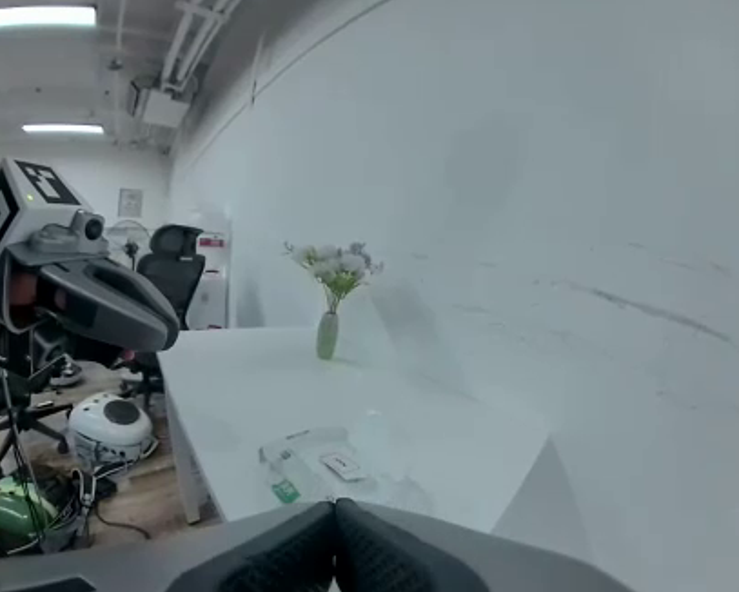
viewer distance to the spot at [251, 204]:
72.5 inches.
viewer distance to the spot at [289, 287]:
57.2 inches.
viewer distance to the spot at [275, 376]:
24.4 inches.
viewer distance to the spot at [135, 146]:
167.4 inches.
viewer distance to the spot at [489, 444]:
19.4 inches.
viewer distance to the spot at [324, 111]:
51.9 inches.
